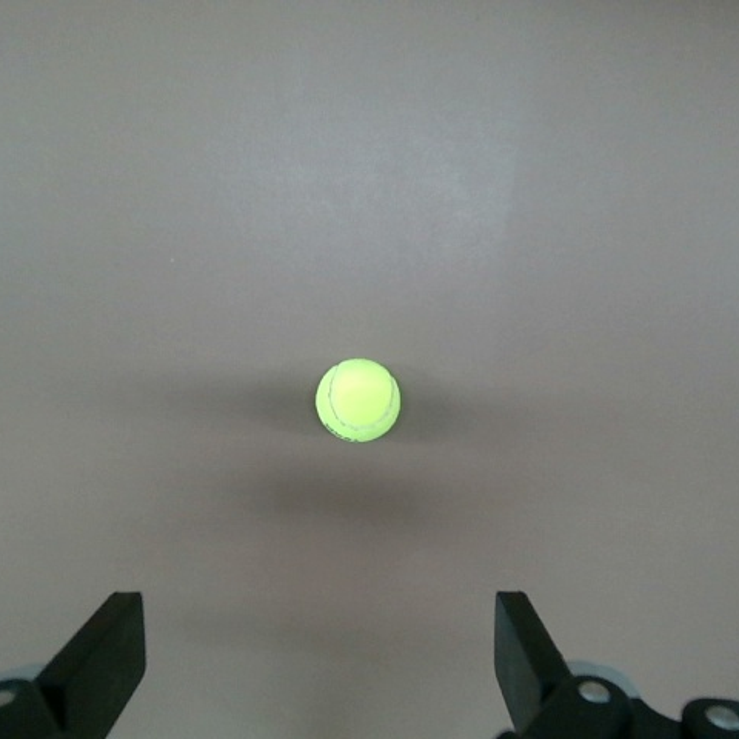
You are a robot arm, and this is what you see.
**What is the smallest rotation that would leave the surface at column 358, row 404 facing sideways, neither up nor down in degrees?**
84

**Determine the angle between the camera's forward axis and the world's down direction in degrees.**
9

